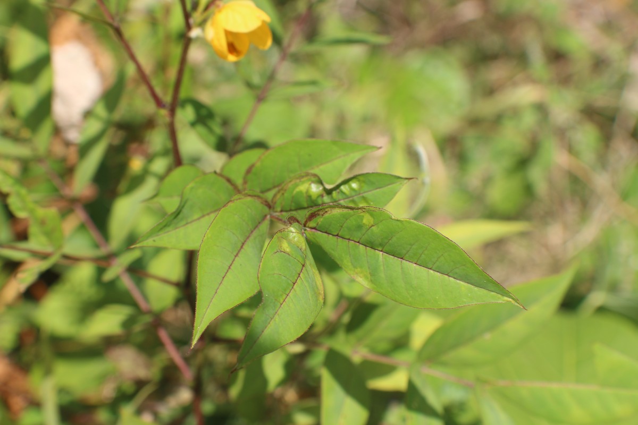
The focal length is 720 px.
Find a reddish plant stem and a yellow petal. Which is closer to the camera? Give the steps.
Reddish plant stem: pixel (122, 274), depth ≈ 26.0 cm
Yellow petal: pixel (217, 37), depth ≈ 19.4 cm
Comparison: 19.4 < 26.0
Answer: yellow petal
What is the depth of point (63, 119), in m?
0.364
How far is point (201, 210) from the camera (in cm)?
17.4
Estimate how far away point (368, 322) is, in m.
0.224
